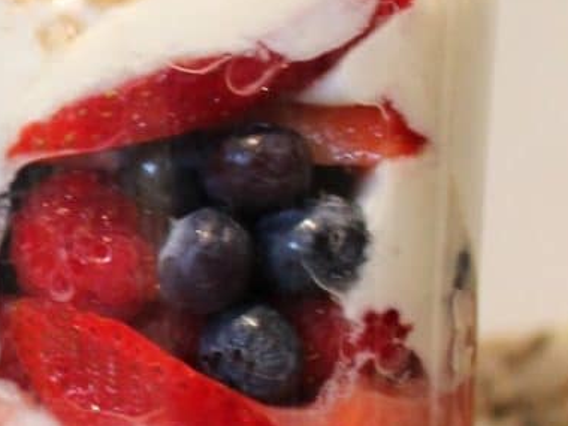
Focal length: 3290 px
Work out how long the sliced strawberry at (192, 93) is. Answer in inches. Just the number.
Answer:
1.8
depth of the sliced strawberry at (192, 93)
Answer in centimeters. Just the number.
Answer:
35.8
